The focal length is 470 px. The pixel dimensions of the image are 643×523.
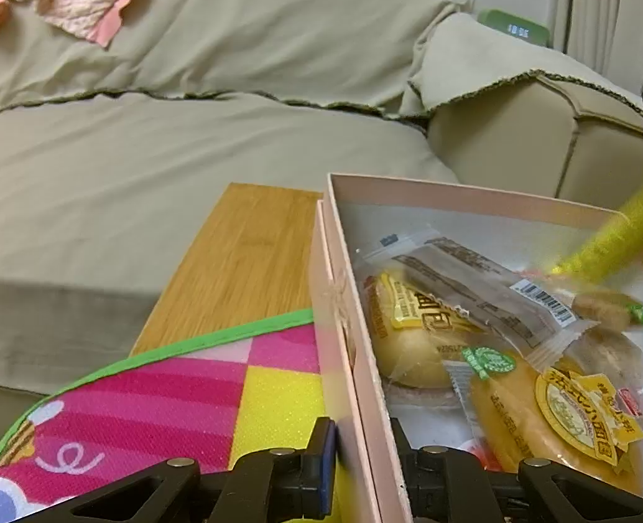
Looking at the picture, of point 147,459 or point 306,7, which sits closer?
point 147,459

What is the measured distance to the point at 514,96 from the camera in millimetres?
475

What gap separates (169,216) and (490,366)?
0.409 meters

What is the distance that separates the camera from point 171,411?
0.589 feet

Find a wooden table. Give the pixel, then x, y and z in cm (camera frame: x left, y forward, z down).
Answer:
(241,254), at (5.2, 30.3, -0.5)

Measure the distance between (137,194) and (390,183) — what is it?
1.237 feet

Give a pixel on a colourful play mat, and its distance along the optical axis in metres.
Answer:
(204, 405), 0.186 metres

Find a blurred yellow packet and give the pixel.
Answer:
(632, 224)

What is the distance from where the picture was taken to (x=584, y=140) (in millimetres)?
348

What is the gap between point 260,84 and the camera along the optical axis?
89.6cm

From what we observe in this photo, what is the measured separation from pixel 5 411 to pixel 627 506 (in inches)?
26.85

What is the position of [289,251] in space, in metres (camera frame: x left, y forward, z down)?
(0.021, 0.313, -0.007)

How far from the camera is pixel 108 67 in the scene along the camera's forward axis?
0.868 metres

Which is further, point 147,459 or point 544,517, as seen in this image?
point 147,459

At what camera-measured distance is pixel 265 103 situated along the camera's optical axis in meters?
0.813

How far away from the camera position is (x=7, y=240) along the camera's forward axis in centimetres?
44.6

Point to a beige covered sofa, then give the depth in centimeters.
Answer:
[103, 174], 54.9 centimeters

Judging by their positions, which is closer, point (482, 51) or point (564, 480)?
point (564, 480)

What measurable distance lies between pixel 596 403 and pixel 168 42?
38.23 inches

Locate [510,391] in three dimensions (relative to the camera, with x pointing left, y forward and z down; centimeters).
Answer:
(-6.5, 14.6, 4.4)

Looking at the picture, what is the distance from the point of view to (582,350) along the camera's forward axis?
0.162 meters
